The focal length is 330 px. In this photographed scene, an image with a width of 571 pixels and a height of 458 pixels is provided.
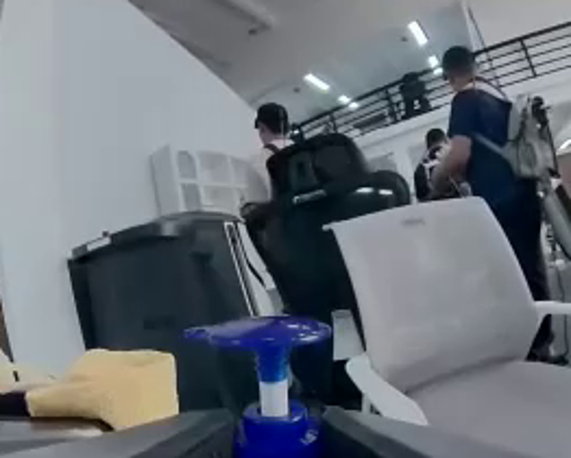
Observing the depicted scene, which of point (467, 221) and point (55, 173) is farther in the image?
point (55, 173)

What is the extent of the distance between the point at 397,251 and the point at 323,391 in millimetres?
512

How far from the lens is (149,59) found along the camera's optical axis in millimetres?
2725

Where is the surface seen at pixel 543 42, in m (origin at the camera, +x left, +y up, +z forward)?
(-4.271, 3.141, 4.304)

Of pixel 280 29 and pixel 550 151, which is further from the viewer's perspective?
pixel 280 29

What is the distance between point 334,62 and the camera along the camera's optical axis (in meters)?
6.449

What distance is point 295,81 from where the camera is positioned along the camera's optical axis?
258.72 inches

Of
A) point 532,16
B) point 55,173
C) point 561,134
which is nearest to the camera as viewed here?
point 55,173

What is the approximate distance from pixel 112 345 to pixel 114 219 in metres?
1.326

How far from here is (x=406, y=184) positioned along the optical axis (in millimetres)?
894

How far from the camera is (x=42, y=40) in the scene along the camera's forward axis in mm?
1138

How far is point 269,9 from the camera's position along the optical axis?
6010mm

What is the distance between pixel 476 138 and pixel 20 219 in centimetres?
185.5

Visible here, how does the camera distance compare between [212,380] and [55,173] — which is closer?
[212,380]

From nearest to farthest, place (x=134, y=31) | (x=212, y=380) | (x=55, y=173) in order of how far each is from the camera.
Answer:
(x=212, y=380)
(x=55, y=173)
(x=134, y=31)

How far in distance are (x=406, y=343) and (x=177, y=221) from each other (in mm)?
783

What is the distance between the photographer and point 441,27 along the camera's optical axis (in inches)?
222.70

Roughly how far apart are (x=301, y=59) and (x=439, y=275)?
655.4cm

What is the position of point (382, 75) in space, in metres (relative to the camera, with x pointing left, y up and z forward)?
(-2.007, 3.194, 6.411)

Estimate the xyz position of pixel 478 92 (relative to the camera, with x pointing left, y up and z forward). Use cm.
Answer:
(-88.3, 63.3, 134.7)

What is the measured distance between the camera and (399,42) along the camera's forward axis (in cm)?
606.9

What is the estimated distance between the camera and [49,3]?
3.852 ft

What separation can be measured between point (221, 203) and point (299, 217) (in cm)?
193.9
